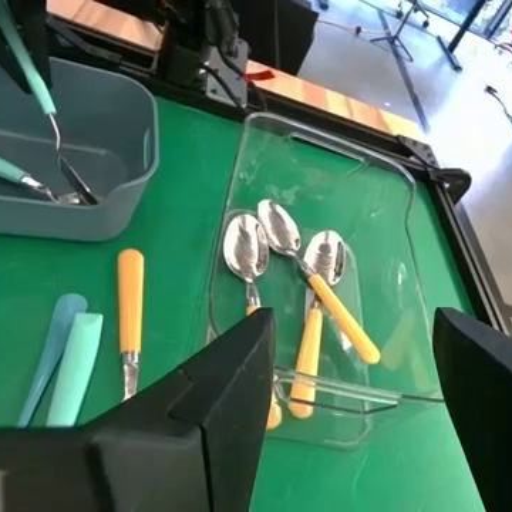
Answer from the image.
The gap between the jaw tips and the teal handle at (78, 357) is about 25 centimetres.
